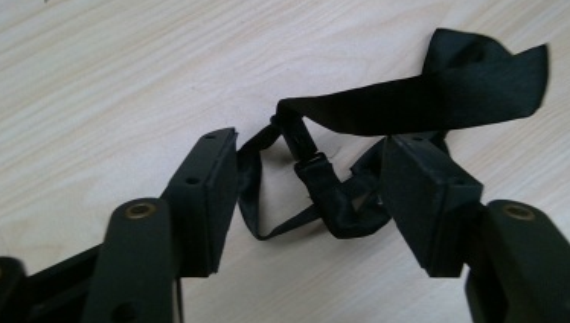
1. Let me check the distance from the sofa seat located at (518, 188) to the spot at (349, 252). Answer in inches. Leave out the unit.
Not in this picture.
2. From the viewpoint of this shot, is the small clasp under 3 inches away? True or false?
False.
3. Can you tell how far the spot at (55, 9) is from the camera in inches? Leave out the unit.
7.4
